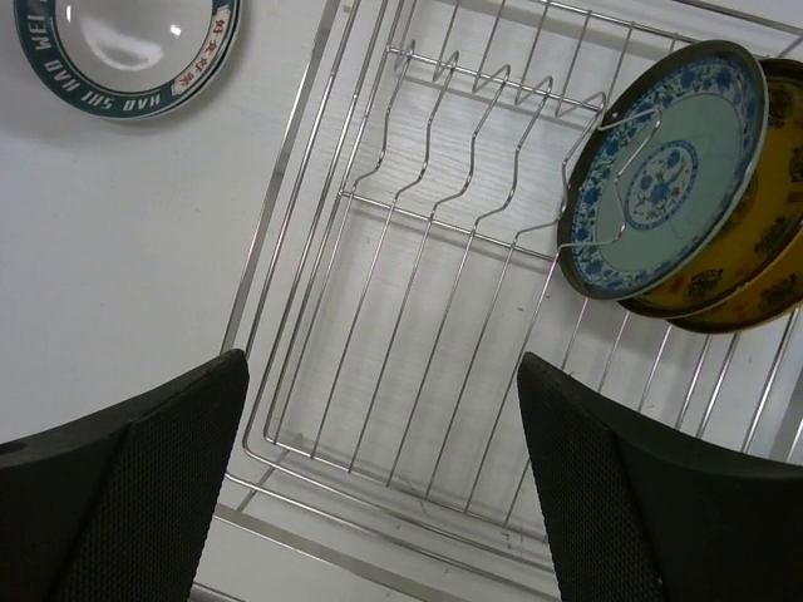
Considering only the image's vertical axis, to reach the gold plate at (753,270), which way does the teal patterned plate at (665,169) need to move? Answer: down
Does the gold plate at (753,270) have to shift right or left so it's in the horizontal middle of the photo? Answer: left
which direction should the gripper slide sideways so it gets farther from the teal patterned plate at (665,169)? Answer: left
